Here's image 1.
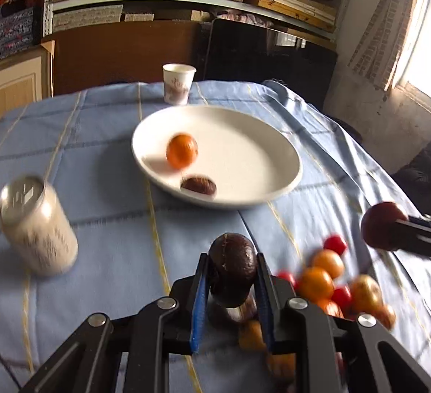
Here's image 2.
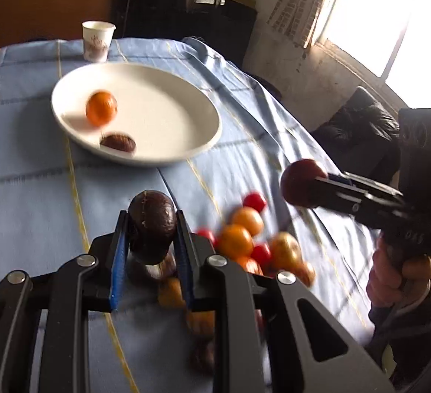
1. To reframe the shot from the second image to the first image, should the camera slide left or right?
left
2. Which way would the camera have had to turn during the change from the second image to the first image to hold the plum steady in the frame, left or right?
right
